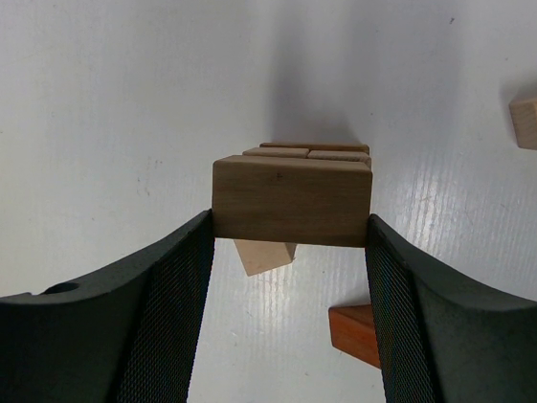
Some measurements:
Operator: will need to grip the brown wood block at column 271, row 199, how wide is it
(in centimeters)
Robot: 3.2 centimeters
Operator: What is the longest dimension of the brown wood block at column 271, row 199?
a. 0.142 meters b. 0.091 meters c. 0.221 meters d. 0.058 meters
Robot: d
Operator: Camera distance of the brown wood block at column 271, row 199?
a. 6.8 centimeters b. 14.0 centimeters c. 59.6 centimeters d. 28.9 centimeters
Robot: b
